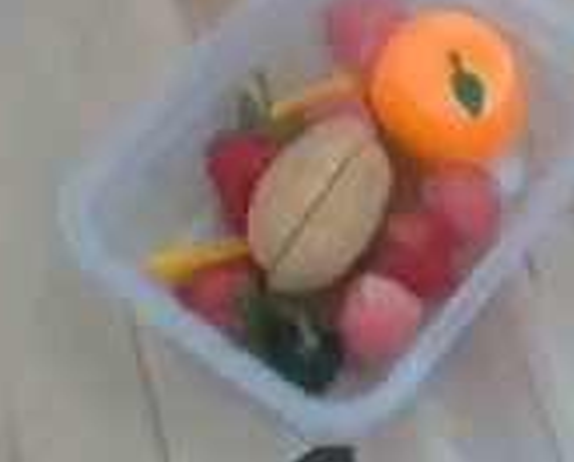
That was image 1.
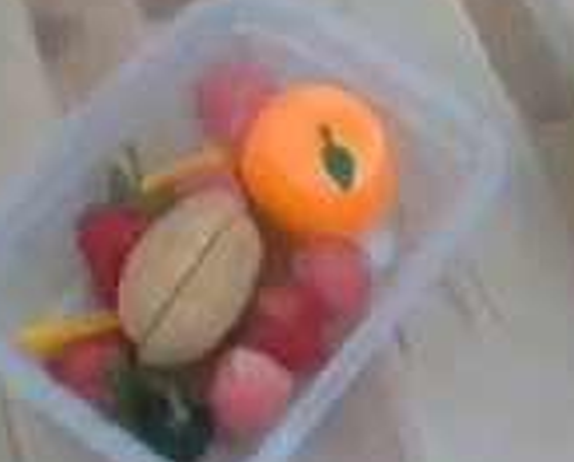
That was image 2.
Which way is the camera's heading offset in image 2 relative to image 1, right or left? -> right
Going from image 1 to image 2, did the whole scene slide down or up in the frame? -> down
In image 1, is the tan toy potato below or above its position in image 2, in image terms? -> above
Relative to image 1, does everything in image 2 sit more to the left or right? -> left
